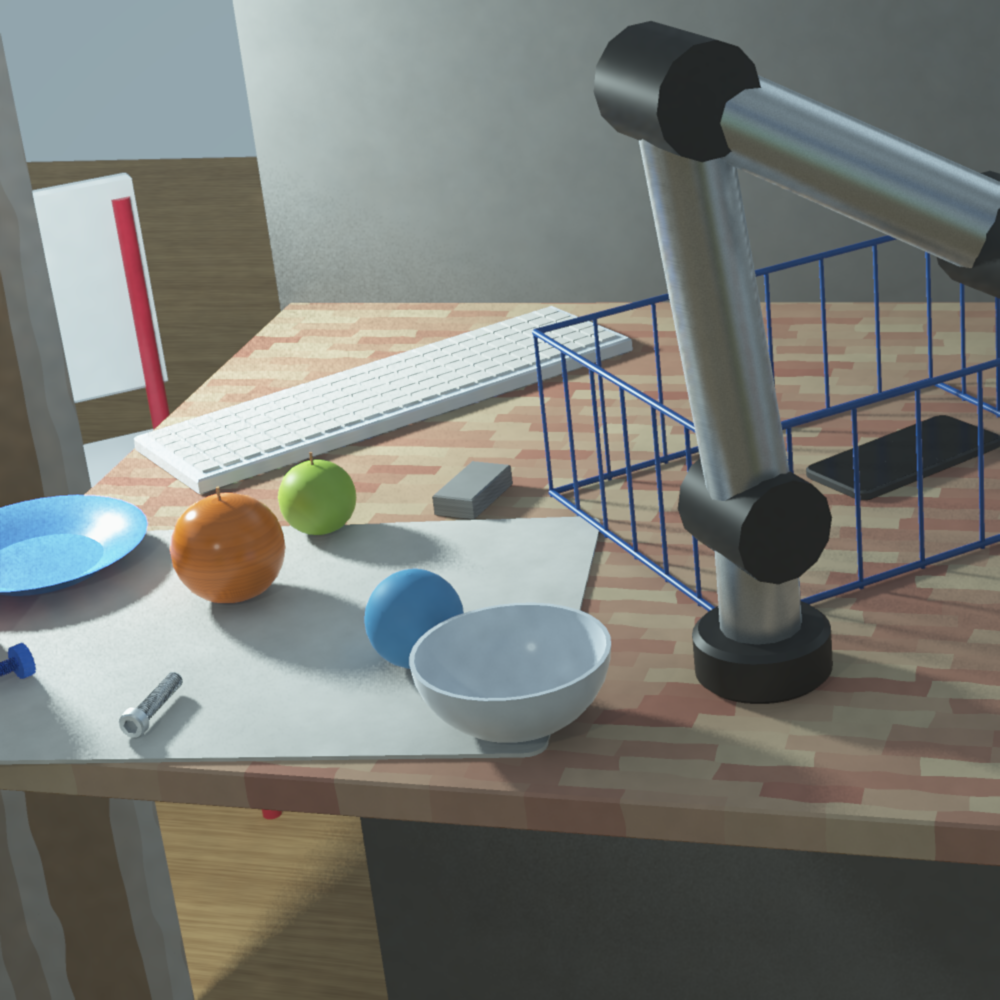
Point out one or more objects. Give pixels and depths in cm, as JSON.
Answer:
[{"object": "keyboard", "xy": [369, 400], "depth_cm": 187.1}, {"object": "phone", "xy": [899, 457], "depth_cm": 166.6}]

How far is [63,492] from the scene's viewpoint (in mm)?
2321

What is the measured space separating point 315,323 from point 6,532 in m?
0.507

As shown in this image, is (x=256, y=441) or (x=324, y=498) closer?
(x=324, y=498)

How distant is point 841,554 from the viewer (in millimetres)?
1544

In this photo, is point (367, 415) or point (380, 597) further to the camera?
point (367, 415)

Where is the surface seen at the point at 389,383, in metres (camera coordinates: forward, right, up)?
(1.908, -0.097, 0.103)

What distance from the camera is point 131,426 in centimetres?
452.8

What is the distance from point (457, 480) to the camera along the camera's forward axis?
169.1cm

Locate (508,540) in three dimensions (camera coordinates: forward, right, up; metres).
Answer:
(1.617, 0.006, -0.030)

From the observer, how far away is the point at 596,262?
2.073 meters

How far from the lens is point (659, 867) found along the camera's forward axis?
2.353 metres

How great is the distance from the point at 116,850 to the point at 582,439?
37.52 inches

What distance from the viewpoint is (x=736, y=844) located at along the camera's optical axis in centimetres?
127.0

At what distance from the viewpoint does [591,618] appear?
1.380 meters

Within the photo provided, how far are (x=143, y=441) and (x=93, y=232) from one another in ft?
4.288

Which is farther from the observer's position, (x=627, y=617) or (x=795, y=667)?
(x=627, y=617)

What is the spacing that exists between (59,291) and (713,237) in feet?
6.575
